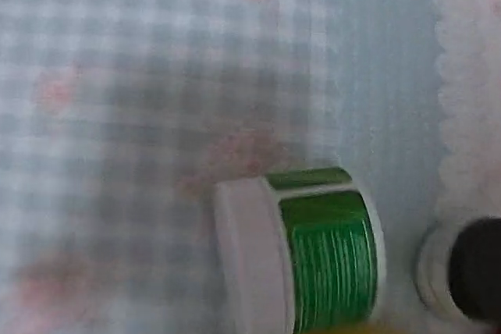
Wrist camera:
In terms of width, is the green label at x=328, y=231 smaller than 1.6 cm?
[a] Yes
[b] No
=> b
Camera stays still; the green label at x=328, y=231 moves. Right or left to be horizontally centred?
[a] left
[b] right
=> a
